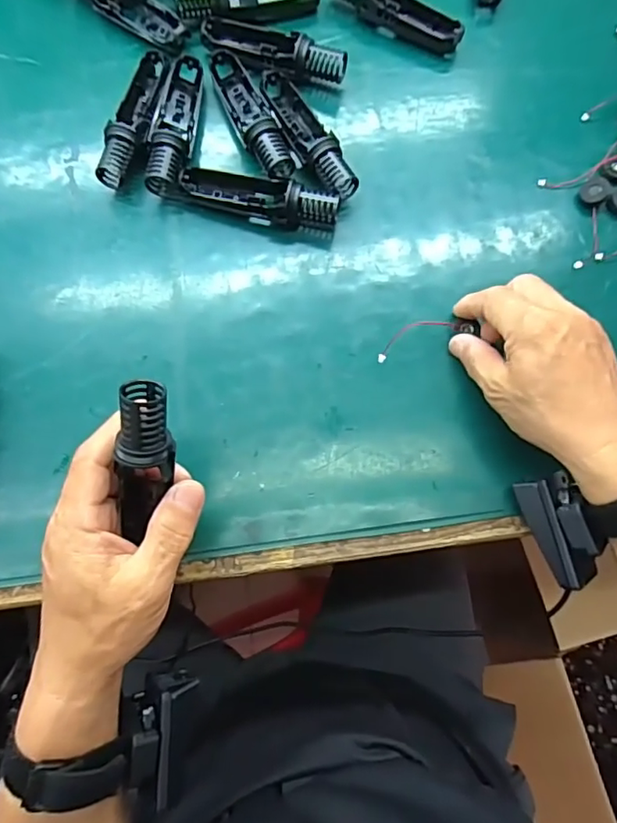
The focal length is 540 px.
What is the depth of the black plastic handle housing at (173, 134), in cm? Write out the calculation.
Opposite edges: (185, 55), (160, 196)
Physical size ≈ 11.3 cm
Size in the image = √((185 - 160)² + (196 - 55)²) = 143 px
Distance = focal length × physical size / size in the image = 540 × 11.3 / 143 = 42.7 cm
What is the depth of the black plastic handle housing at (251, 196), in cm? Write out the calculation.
Opposite edges: (165, 189), (338, 214)
Physical size ≈ 13.3 cm
Size in the image = √((338 - 165)² + (214 - 189)²) = 175 px
Distance = focal length × physical size / size in the image = 540 × 13.3 / 175 = 41.0 cm
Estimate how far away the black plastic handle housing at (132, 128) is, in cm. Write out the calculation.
Opposite edges: (165, 55), (100, 181)
Physical size ≈ 11.2 cm
Size in the image = √((165 - 100)² + (181 - 55)²) = 142 px
Distance = focal length × physical size / size in the image = 540 × 11.2 / 142 = 42.6 cm
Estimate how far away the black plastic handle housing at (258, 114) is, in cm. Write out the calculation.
Opposite edges: (215, 51), (286, 179)
Physical size ≈ 11.5 cm
Size in the image = √((286 - 215)² + (179 - 51)²) = 146 px
Distance = focal length × physical size / size in the image = 540 × 11.5 / 146 = 42.5 cm
